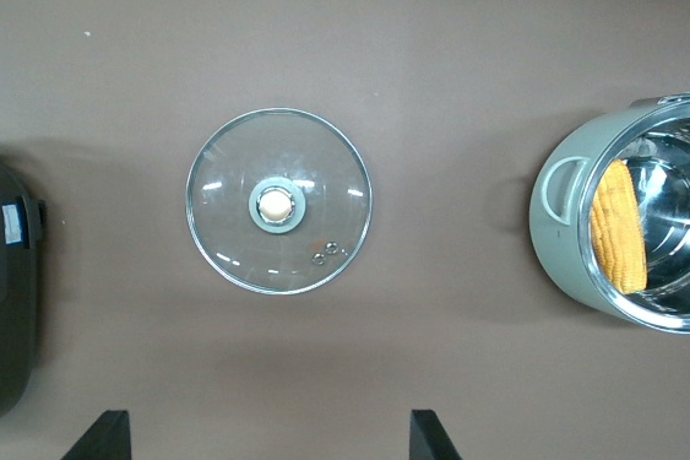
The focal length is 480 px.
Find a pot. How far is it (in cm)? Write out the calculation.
Location: (561, 236)
Opposite edges: (609, 113), (609, 314)
Apparent span = 314 - 113 = 201 px
Actual span ~ 22.0 cm
Depth = focal length * actual span / apparent span = 480 * 22.0 / 201 = 52.5 cm
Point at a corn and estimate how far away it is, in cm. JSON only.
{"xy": [617, 225], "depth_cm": 51.8}
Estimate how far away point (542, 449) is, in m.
0.635
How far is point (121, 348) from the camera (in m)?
0.641
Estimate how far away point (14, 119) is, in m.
0.614
